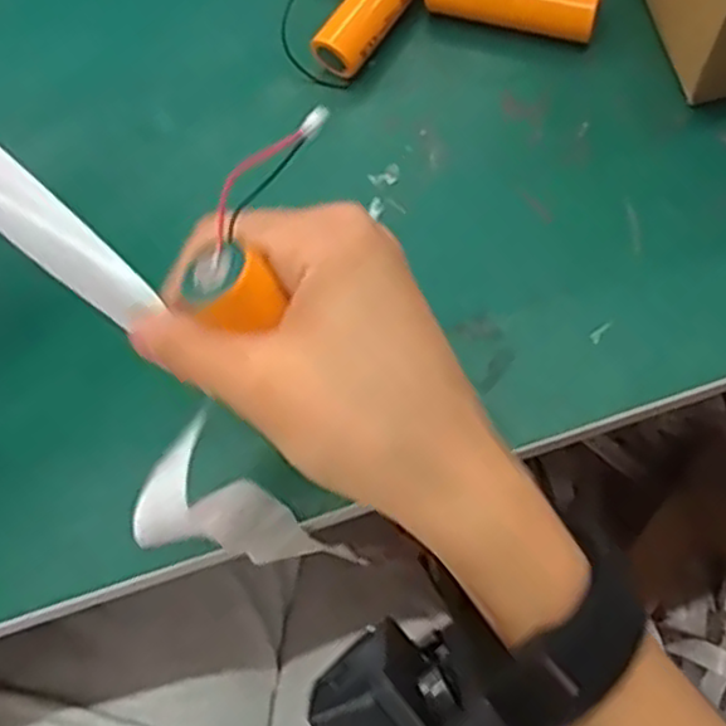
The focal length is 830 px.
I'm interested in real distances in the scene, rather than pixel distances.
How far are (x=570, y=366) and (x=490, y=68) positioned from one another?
0.14 meters

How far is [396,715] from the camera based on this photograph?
8.40 inches

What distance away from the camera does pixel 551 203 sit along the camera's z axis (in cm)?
31.6

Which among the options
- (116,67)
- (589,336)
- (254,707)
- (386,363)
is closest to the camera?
(386,363)

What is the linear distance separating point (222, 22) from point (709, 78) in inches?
8.49

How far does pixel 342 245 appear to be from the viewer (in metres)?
0.21

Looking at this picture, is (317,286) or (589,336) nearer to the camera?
(317,286)

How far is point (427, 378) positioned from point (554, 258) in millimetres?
123

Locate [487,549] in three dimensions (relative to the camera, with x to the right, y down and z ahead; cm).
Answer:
(3.2, 4.7, 21.5)

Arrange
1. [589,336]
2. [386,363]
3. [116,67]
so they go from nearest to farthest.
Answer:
1. [386,363]
2. [589,336]
3. [116,67]

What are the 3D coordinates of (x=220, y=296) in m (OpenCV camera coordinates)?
(-0.035, -0.017, 0.211)

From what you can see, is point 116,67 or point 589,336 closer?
point 589,336

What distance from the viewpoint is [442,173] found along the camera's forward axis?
32.6 cm

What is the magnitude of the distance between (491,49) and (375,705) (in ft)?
0.84

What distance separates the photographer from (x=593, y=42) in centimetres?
33.4

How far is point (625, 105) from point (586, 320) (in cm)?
9.5

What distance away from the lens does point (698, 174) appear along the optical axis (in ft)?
1.02

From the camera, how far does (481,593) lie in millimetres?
219

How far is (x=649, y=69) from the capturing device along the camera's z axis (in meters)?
0.33

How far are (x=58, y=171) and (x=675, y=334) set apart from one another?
268 mm

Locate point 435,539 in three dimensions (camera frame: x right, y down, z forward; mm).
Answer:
(19, 45, 217)

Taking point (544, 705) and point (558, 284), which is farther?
point (558, 284)

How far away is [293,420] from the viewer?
210 millimetres
